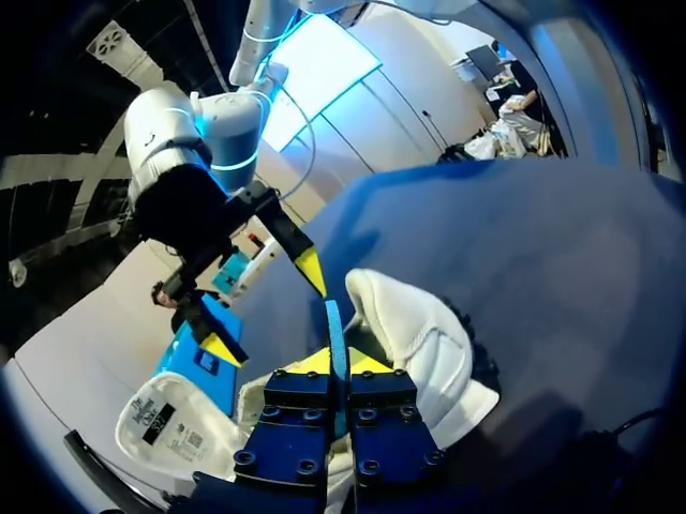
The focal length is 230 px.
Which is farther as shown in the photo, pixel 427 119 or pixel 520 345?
pixel 427 119

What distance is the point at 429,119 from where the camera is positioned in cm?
191.3

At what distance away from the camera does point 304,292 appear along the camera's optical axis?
0.453 meters

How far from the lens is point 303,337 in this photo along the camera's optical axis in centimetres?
33.5

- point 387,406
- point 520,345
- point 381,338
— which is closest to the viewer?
point 387,406

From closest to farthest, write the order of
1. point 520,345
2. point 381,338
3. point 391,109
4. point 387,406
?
1. point 387,406
2. point 381,338
3. point 520,345
4. point 391,109

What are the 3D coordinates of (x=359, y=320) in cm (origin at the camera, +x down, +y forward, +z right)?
(3.5, 13.2, 1.1)

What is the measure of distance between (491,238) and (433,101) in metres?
2.496

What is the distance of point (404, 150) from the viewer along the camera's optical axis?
2010mm

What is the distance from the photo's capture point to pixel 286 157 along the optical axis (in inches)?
73.33

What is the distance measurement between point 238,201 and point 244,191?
0.036 feet

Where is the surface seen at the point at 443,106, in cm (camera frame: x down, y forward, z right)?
(-170.6, 186.4, 111.7)

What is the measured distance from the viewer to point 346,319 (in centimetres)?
29.6

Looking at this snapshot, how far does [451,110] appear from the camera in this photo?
1888 millimetres

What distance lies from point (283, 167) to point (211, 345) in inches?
79.28

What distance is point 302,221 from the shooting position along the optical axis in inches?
84.54

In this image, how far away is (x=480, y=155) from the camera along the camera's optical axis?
5.525ft

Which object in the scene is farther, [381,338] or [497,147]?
[497,147]

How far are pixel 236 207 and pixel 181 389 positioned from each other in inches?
5.75

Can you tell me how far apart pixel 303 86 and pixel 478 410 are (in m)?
1.859

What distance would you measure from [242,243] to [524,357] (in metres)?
2.381

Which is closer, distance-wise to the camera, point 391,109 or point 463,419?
point 463,419

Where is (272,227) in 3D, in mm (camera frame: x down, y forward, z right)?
(-28, 179, -56)
